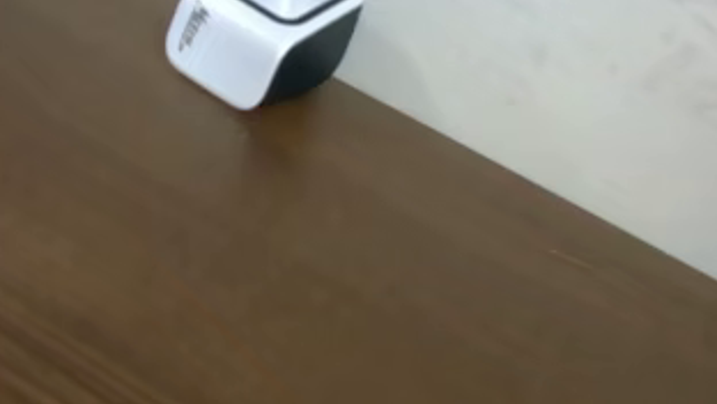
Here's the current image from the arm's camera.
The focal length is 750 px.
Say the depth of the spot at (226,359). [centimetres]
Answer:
approx. 33.8 cm
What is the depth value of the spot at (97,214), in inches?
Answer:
approx. 15.4 in
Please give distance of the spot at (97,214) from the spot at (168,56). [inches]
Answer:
approx. 7.7 in
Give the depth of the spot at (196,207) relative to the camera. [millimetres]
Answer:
approx. 425 mm
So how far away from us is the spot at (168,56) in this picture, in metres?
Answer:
approx. 0.551 m
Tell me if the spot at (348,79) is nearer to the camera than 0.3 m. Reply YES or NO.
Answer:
NO
